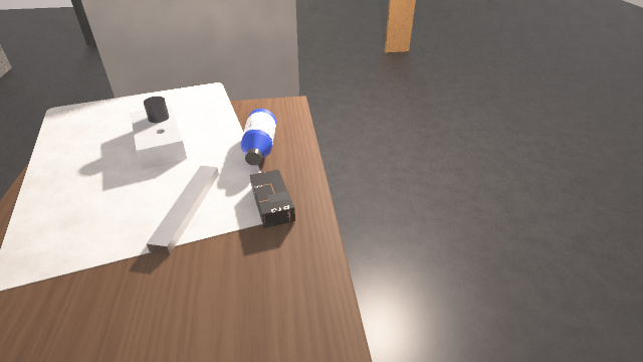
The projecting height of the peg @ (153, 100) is 1.5 in.
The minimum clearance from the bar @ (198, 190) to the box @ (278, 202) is 2.8 in.
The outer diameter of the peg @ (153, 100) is 1.7 in.
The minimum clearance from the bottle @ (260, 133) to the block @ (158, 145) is 4.3 in.
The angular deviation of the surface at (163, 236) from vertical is 90 degrees.
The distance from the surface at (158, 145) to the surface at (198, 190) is 5.7 in.
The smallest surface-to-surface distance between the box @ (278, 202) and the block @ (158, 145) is 6.6 in.
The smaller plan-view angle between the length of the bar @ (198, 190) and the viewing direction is 10 degrees.
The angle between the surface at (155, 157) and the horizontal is 90 degrees.
